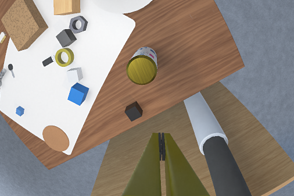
The gap between the jaw tips and the block seen at (133, 111) is about 28.6 centimetres.
The approach depth from the fingertips to the nut is about 27.8 centimetres.
Centering the tool tip on the nut calls for a sideways translation of 19.7 centimetres to the left.
